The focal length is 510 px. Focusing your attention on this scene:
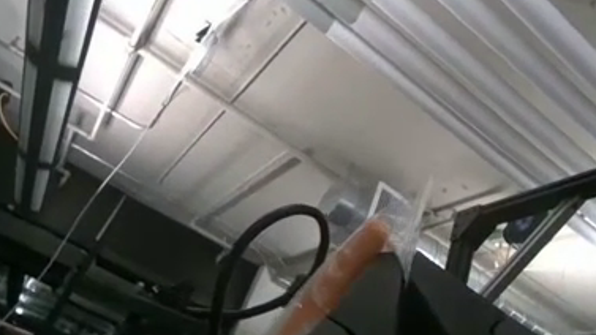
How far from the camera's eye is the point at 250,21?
9.119ft

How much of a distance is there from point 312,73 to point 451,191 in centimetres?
121.2

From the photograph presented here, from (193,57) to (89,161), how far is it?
2332mm

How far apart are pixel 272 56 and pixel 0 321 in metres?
3.413

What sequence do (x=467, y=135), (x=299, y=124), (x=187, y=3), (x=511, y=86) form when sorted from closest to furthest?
(x=511, y=86)
(x=467, y=135)
(x=187, y=3)
(x=299, y=124)

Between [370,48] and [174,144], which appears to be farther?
[174,144]

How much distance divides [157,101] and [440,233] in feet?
7.254

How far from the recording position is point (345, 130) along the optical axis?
317.4cm

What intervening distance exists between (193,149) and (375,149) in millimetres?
1590

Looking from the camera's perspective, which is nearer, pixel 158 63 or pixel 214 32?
pixel 214 32

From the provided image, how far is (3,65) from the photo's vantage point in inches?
159.62

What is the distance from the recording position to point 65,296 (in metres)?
4.777

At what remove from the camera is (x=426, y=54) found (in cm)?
174.8

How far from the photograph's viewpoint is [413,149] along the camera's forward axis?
3.066 metres

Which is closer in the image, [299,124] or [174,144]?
[299,124]

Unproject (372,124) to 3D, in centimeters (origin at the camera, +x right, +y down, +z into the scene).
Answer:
(44.8, -25.8, 303.4)

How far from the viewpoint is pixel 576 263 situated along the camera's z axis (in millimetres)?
3007

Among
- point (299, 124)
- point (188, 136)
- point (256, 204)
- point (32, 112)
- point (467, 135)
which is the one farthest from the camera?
point (256, 204)

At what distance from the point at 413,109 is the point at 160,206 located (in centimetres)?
328.9

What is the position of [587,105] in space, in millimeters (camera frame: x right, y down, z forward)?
(974, -212, 1627)

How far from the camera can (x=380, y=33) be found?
1725mm

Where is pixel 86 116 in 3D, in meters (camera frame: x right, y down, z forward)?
(-1.665, -0.405, 4.278)

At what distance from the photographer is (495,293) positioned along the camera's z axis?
76.3cm
